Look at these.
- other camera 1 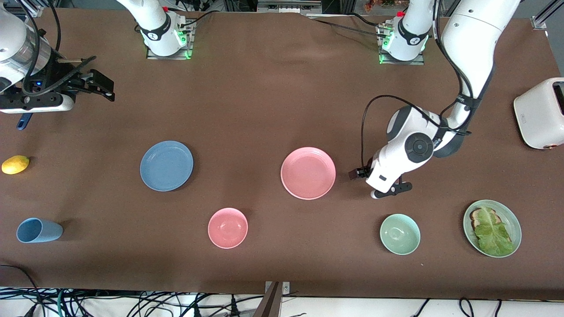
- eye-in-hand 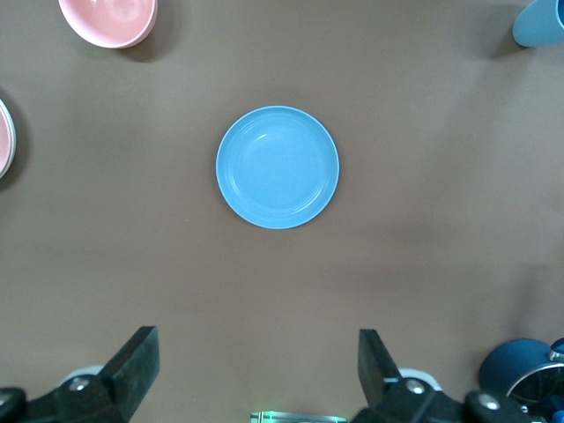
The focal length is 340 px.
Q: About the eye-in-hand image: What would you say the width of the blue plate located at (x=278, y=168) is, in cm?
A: Approx. 20.1 centimetres
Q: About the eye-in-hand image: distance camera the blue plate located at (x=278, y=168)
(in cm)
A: Approx. 56.7 centimetres
